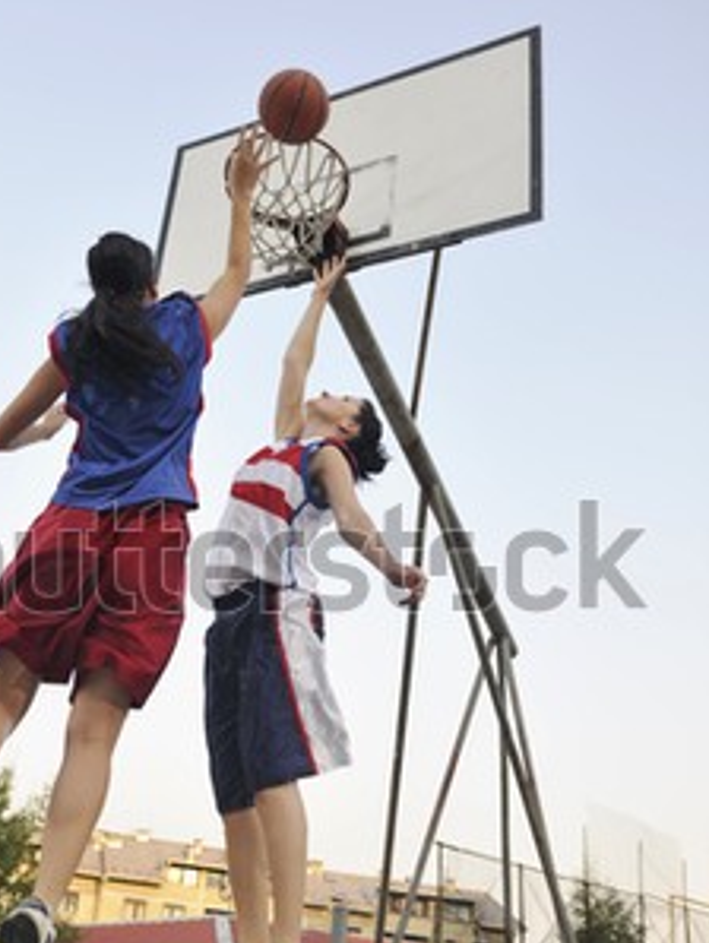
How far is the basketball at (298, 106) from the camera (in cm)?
323.2
